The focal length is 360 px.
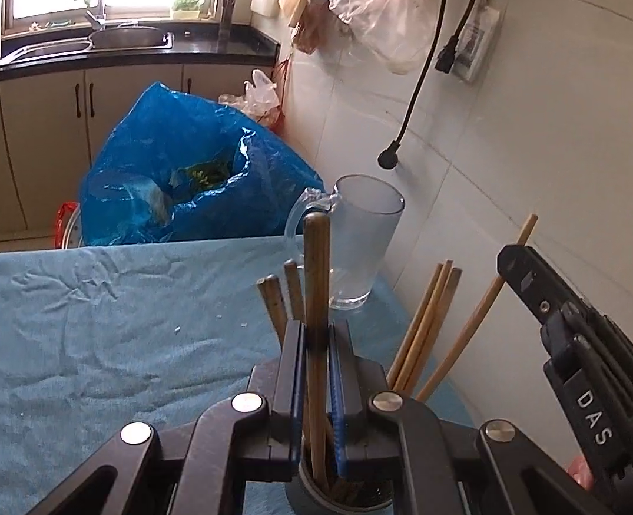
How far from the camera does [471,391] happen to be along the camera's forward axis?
0.504 meters

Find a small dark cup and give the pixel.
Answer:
(321, 507)

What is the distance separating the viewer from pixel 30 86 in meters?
0.870

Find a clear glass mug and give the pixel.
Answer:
(363, 250)

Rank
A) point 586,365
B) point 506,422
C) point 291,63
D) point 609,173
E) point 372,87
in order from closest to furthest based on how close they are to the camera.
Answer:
point 506,422 < point 586,365 < point 609,173 < point 372,87 < point 291,63

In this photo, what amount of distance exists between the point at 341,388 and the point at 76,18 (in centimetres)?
200.7

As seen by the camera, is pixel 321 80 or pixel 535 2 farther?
pixel 321 80

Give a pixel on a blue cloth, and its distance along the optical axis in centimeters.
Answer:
(45, 356), 29.5 centimeters

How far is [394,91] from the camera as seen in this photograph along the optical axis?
608 millimetres

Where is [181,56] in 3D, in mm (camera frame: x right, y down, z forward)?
(-475, -695, 1062)

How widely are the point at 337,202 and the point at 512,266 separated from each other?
242 millimetres

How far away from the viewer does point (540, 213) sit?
1.245 ft

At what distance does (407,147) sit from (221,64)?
2.906 ft

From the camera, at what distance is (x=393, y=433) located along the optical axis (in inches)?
2.92

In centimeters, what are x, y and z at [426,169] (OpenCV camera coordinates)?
(18.1, -14.2, 56.4)

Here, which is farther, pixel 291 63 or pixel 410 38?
pixel 291 63

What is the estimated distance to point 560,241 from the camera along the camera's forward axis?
1.168ft

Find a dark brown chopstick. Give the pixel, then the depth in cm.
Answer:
(317,280), 11.0 cm

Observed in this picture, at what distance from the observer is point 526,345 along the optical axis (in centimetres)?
41.0

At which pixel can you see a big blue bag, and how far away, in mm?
(180, 180), 693 mm

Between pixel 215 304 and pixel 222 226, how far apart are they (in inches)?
6.56

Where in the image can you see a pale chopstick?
[492, 297]

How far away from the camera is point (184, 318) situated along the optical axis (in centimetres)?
38.8
